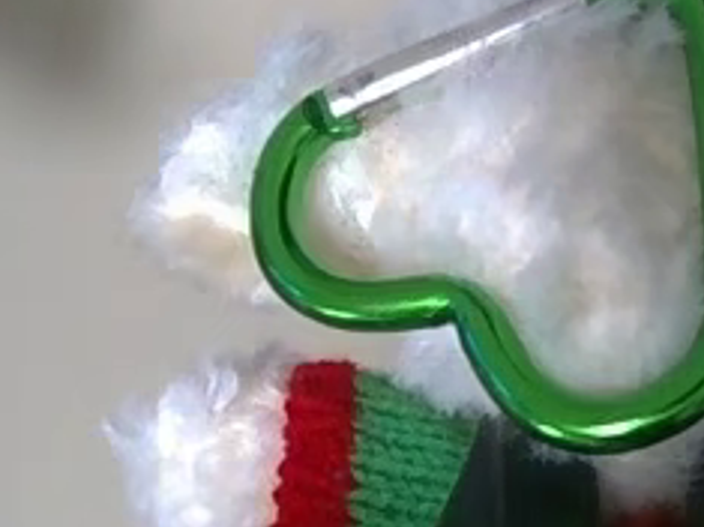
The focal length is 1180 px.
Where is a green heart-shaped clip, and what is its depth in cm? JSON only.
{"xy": [372, 303], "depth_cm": 9.4}
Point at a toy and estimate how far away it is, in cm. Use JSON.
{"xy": [531, 175], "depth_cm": 9.0}
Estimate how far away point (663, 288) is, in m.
0.089
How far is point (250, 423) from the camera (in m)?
0.098
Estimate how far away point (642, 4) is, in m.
0.094
